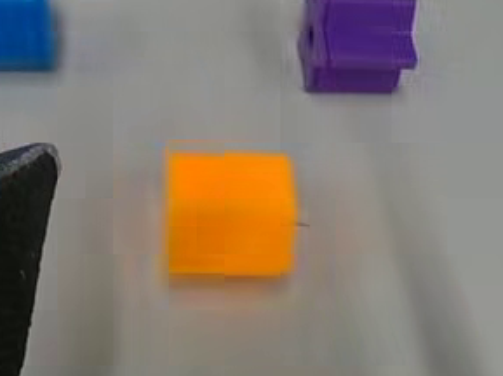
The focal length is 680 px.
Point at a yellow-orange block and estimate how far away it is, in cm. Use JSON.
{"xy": [230, 211], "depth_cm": 16.0}
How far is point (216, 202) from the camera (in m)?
0.16
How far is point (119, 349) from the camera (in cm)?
16.8
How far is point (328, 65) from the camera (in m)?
0.22
